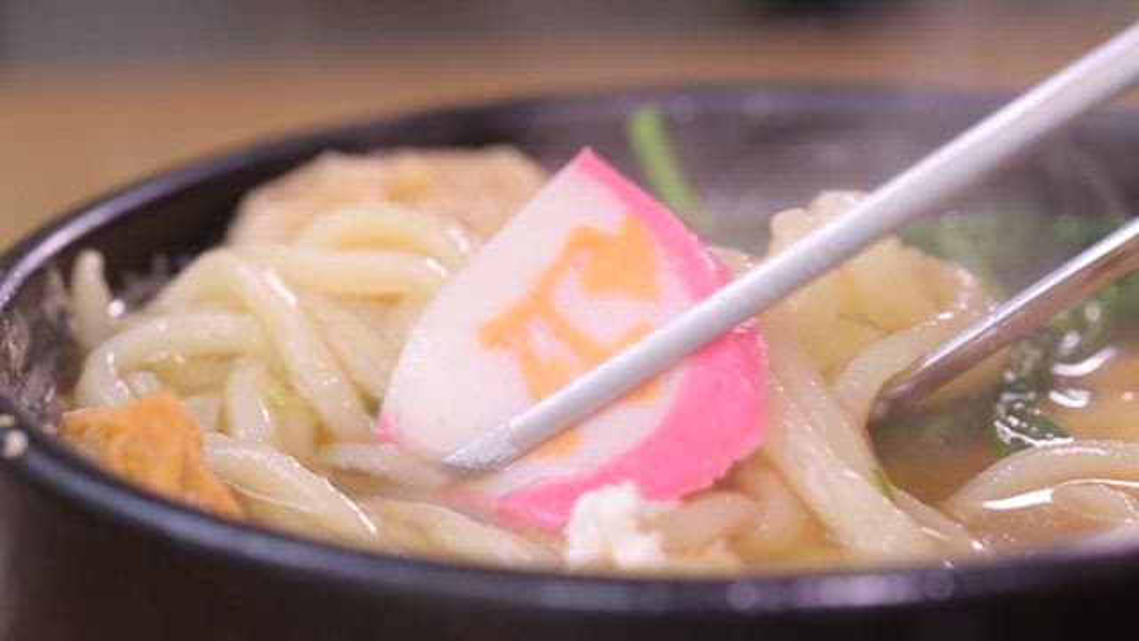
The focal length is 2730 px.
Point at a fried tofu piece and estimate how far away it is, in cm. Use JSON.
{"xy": [152, 451], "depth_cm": 30.6}
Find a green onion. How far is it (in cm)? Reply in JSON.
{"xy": [661, 162], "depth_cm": 44.4}
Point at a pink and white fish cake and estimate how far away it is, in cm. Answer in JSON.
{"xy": [565, 332], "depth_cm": 32.5}
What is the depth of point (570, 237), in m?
0.332
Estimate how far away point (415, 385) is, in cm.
33.8
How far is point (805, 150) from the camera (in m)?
0.455
